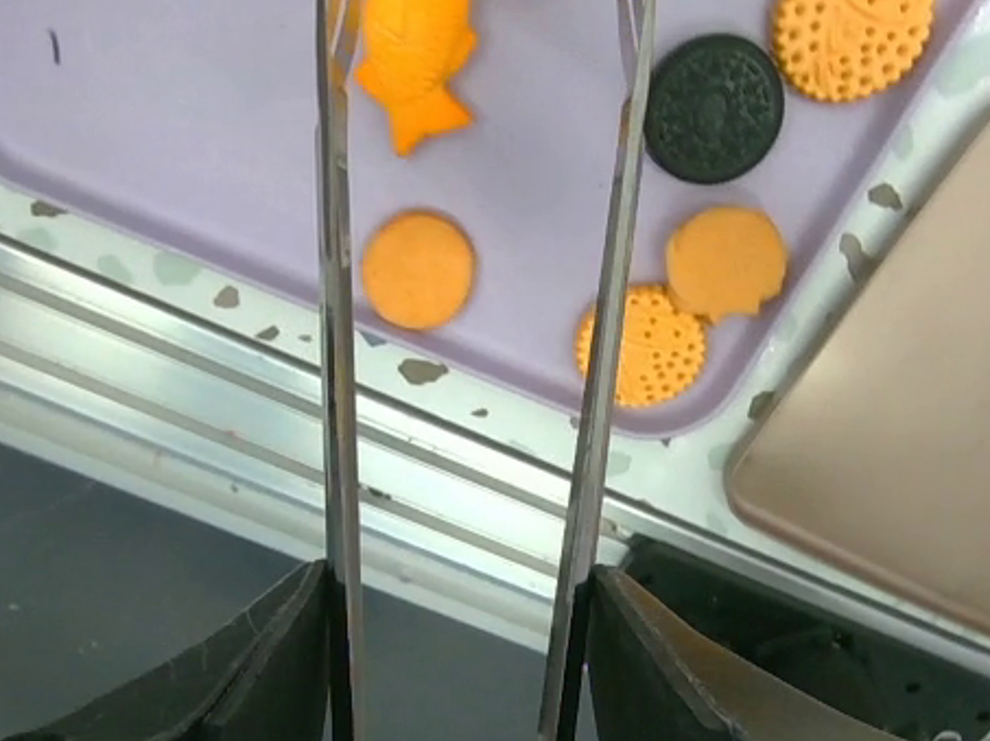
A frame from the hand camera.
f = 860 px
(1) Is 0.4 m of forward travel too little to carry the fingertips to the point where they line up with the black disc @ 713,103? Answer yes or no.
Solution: No.
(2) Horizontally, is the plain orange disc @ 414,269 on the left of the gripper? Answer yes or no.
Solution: Yes.
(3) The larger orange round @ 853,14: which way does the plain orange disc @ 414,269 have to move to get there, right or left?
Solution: Right.
